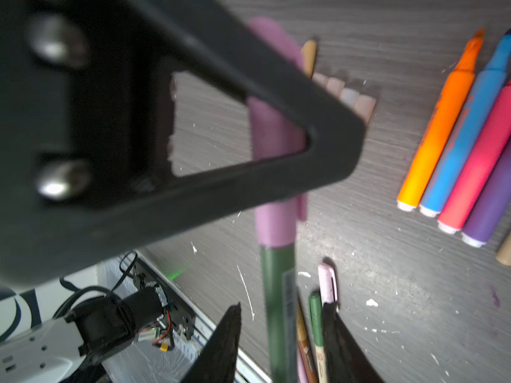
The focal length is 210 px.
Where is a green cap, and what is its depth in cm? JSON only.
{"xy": [315, 297], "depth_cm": 23.9}
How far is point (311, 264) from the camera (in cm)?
24.8
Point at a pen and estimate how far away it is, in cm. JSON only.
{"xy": [494, 196], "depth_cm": 14.5}
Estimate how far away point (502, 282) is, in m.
0.162
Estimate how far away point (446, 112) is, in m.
0.151
